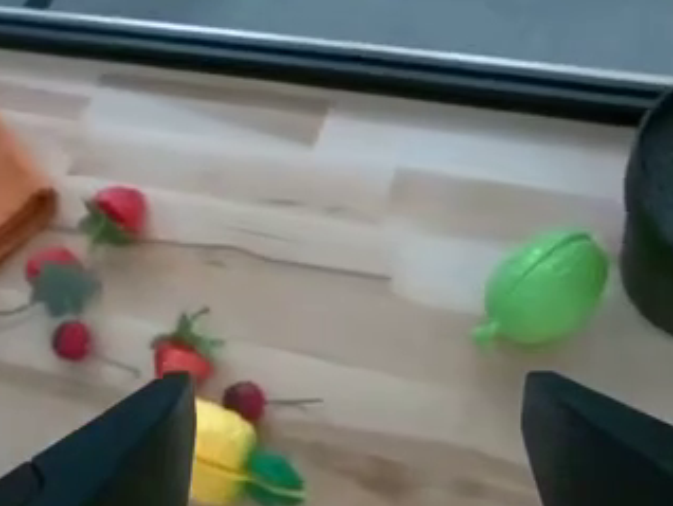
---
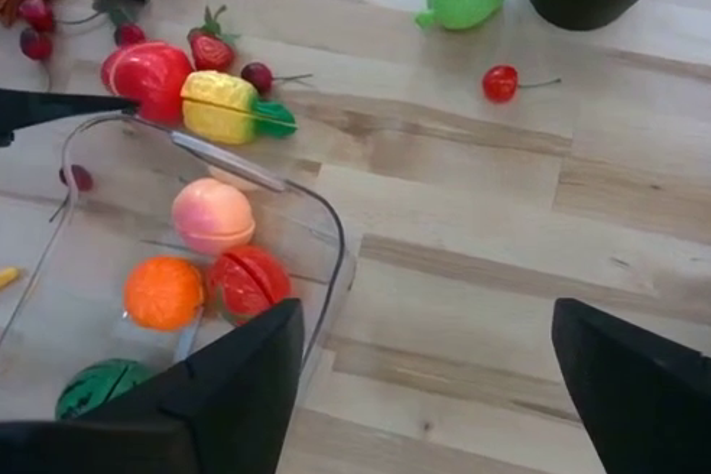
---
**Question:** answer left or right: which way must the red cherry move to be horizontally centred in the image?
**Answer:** Left.

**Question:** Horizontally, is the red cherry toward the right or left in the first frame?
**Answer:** Left.

